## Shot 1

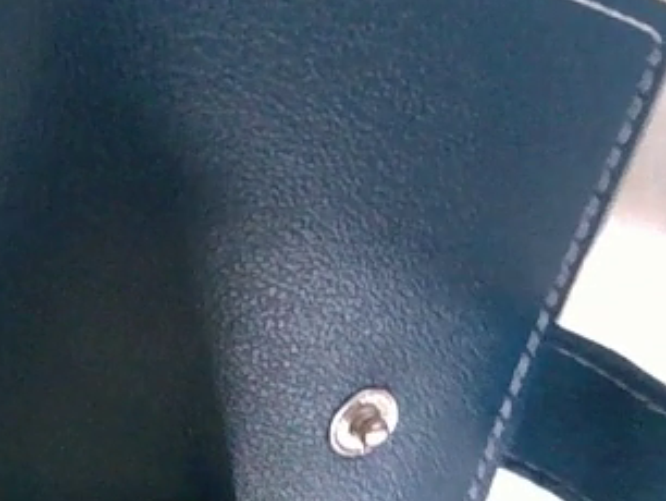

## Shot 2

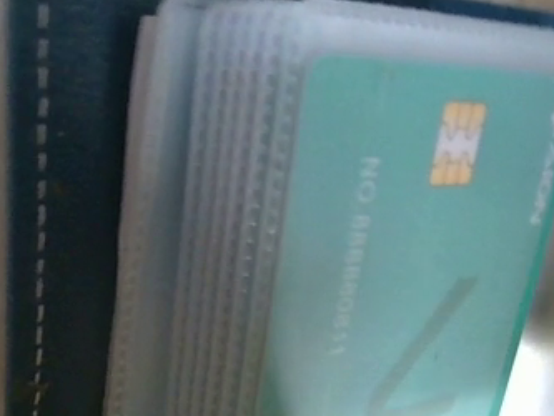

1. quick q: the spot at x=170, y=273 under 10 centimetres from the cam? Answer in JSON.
{"answer": true}
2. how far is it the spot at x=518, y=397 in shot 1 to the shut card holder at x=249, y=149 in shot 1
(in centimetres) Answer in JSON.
{"answer_cm": 5.0}
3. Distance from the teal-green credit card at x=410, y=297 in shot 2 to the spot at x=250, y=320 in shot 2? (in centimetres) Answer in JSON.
{"answer_cm": 2.7}
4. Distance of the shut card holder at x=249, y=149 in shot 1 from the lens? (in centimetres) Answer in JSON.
{"answer_cm": 7.8}
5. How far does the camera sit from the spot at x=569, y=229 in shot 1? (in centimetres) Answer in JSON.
{"answer_cm": 10.1}
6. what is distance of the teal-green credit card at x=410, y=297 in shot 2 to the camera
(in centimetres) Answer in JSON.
{"answer_cm": 9.4}
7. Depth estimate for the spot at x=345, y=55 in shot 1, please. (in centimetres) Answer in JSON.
{"answer_cm": 8.0}
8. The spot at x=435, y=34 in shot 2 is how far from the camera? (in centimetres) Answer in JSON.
{"answer_cm": 8.5}
